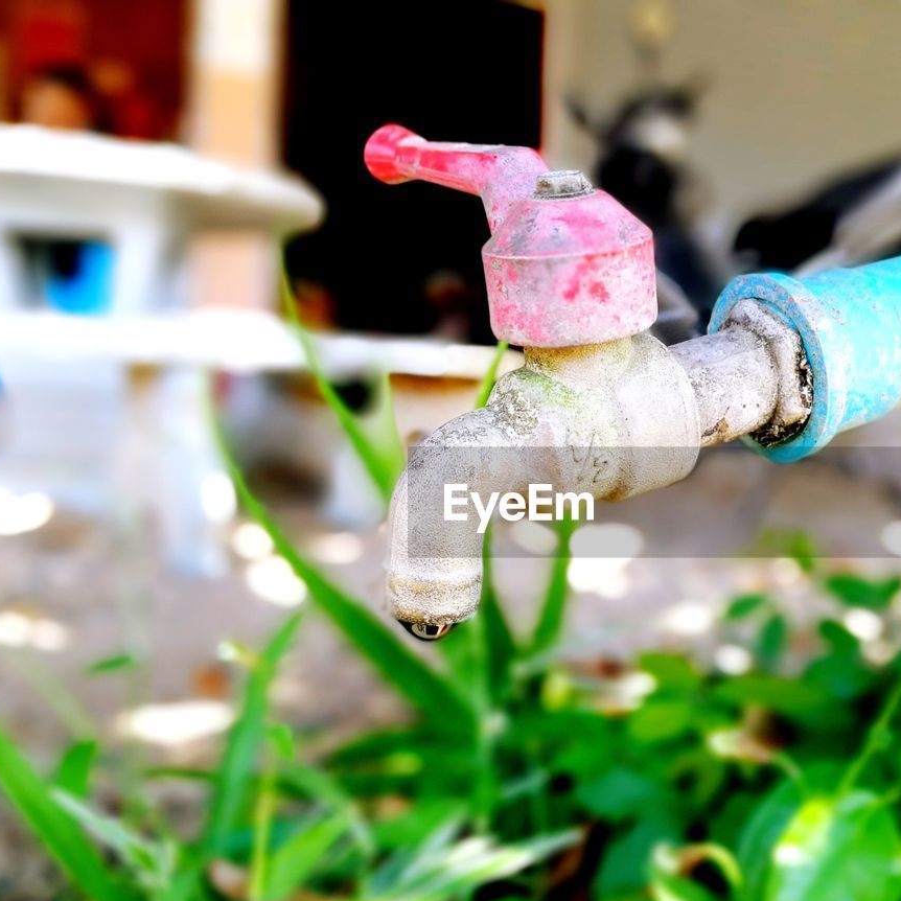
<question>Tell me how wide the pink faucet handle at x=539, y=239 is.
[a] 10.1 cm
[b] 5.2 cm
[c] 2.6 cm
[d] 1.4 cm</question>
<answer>c</answer>
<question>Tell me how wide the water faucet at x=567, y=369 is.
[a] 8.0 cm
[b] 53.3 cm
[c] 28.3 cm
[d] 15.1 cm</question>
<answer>a</answer>
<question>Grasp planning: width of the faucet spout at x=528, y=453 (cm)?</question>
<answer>2.7 cm</answer>
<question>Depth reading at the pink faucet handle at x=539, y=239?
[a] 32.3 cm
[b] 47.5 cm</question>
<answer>a</answer>
